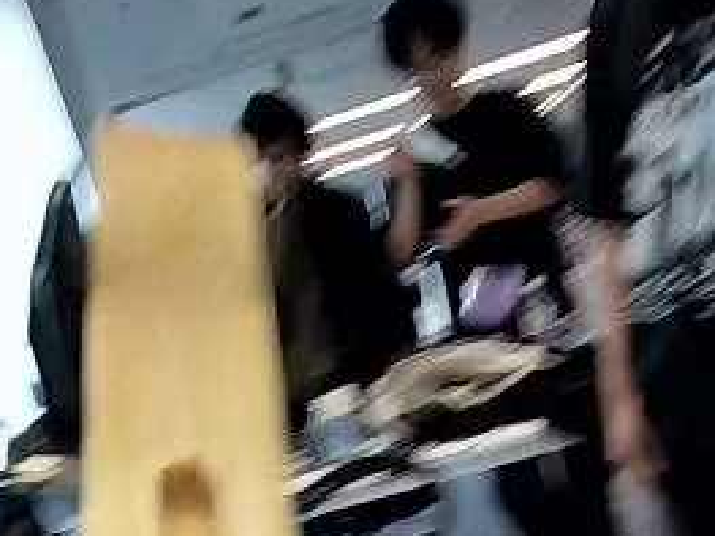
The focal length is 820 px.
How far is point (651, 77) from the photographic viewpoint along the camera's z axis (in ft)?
3.366

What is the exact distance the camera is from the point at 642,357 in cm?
105.2

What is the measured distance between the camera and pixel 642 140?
103.3cm

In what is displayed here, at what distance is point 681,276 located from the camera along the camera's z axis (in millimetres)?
992

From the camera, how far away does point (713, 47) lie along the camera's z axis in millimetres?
966

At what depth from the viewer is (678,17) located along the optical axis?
998 mm

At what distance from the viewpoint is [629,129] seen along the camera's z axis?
41.48 inches
